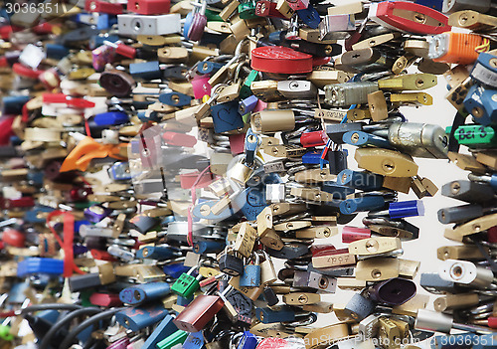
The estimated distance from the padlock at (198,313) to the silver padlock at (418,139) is twenty-seven centimetres.
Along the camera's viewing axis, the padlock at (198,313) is ninety-two centimetres out.
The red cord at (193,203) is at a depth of ninety-nine centimetres.
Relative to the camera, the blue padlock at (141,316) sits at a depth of one hundred one centimetres.
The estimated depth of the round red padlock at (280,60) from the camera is eighty-eight centimetres.
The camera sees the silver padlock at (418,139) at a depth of eighty centimetres.
